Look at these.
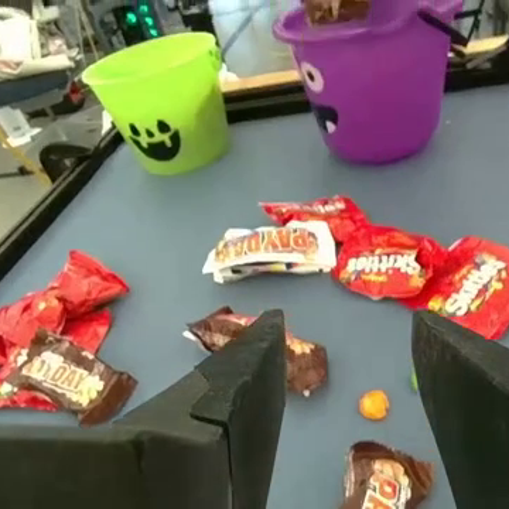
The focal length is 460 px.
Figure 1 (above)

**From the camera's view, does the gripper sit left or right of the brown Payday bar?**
left

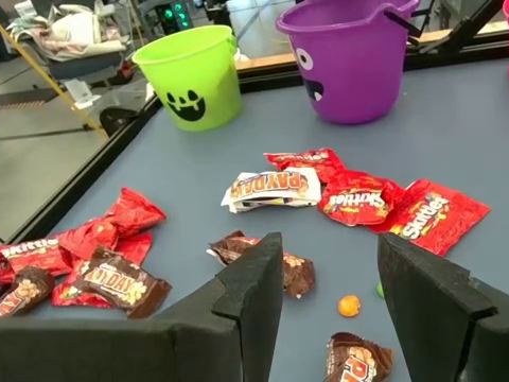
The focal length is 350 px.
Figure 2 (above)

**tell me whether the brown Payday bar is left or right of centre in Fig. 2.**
left

